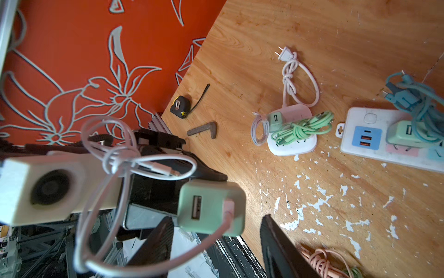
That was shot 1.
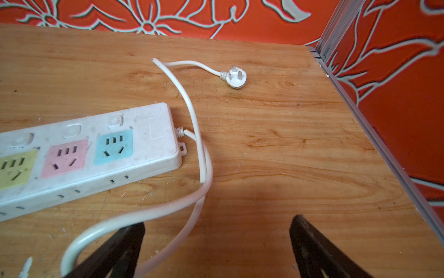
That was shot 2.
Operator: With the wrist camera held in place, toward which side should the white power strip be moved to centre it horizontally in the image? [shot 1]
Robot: Left.
